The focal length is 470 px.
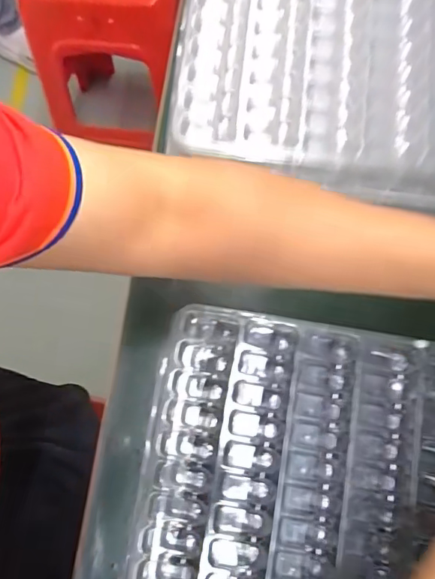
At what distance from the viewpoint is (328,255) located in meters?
0.300

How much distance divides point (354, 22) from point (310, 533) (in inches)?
17.30

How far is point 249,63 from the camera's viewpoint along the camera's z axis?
422mm

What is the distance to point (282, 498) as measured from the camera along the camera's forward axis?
0.328m

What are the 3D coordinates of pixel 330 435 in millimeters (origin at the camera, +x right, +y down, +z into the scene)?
(93, 127, 371)

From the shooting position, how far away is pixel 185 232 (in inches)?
12.03

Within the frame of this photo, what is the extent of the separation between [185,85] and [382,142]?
0.165 m

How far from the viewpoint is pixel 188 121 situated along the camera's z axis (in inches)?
15.84

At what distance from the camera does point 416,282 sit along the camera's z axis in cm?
30.3

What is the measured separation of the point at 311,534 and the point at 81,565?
0.638ft

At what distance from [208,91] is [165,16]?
62.9cm

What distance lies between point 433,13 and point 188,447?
17.05 inches

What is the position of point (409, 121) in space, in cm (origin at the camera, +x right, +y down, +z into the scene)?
(15.8, -12.9, 42.6)

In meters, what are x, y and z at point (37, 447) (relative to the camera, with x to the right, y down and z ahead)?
(-0.183, 0.168, 0.450)

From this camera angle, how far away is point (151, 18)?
0.958m

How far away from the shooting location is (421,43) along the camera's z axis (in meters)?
0.454

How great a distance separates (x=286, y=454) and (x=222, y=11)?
14.96 inches

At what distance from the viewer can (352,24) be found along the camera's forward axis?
463mm
